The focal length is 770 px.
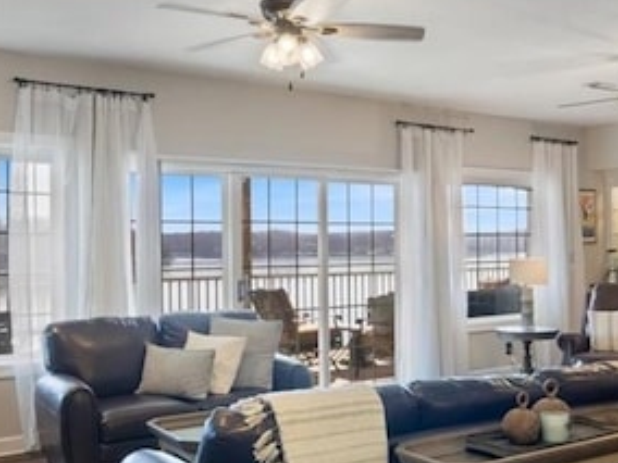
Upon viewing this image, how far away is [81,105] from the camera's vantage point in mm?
5598

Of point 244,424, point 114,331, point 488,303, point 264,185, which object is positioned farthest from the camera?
point 488,303

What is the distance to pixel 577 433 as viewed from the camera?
8.13 feet

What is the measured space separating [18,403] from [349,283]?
2.90 m

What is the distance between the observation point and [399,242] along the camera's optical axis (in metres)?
7.16

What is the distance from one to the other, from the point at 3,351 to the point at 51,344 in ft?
3.22

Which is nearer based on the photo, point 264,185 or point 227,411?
point 227,411

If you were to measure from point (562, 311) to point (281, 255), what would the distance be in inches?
126

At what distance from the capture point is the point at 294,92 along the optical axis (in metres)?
6.59

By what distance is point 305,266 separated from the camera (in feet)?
22.1

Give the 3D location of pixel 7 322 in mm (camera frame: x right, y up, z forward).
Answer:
(-2078, -646, 5611)

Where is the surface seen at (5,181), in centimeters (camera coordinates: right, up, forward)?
(-208, 34, 564)

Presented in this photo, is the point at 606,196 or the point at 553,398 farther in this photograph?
the point at 606,196

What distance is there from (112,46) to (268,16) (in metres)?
1.95

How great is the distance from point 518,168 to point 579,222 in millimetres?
963

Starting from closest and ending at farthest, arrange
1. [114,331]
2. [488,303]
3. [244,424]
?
[244,424]
[114,331]
[488,303]

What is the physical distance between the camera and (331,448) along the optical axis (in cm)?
230

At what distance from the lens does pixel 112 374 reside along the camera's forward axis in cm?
482

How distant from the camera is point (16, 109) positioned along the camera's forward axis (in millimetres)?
5450

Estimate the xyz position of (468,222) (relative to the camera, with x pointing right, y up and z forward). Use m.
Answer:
(1.64, 0.09, 7.77)

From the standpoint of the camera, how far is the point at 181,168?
6.16m

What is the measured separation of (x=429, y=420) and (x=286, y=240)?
4170 millimetres
